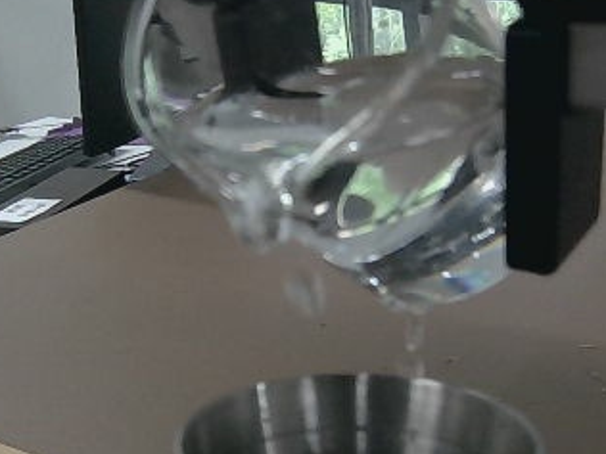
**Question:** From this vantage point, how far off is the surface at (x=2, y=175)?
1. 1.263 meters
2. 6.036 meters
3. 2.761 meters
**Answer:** 1

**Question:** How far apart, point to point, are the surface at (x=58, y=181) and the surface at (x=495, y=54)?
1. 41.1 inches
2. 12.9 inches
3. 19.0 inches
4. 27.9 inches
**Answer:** 1

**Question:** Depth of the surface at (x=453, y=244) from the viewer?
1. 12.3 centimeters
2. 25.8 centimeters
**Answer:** 1

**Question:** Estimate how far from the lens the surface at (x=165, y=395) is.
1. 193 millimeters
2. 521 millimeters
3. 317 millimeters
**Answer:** 2

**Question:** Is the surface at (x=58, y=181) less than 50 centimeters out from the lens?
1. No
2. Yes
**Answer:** 1

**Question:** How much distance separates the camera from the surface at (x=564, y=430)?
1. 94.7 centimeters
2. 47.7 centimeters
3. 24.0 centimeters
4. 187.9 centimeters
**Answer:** 2

